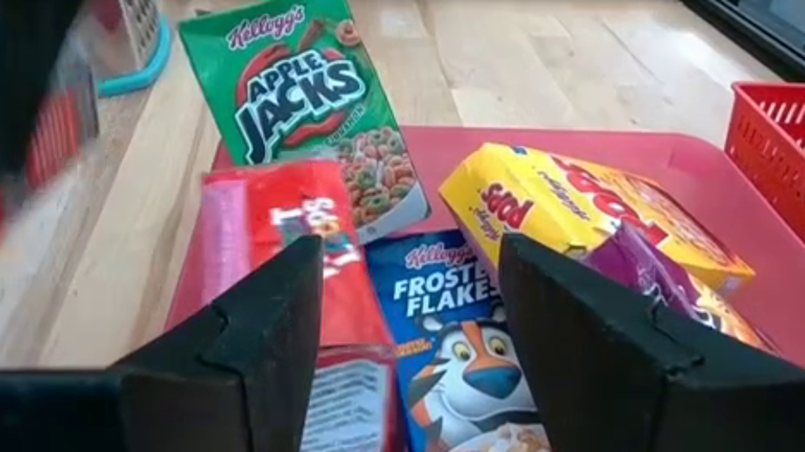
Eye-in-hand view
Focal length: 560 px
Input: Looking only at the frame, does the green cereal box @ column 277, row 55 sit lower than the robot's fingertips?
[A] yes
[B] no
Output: [B]
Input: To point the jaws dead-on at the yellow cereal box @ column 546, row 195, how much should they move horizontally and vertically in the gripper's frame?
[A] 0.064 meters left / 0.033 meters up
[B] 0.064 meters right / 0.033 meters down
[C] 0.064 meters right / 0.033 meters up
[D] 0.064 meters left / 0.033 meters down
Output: [B]
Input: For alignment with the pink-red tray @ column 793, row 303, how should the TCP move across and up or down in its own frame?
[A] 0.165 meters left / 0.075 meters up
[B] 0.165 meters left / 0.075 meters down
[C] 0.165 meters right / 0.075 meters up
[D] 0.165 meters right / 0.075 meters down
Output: [D]
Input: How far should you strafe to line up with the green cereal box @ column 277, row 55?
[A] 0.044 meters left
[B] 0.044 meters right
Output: [A]
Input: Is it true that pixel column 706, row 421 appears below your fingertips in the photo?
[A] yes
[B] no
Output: [A]
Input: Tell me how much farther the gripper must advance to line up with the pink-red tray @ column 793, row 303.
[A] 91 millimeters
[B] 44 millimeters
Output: [A]
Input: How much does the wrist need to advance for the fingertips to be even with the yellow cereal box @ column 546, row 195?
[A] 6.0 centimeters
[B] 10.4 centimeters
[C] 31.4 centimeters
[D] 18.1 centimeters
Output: [B]
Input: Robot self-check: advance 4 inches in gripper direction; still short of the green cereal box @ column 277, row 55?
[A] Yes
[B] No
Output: [A]
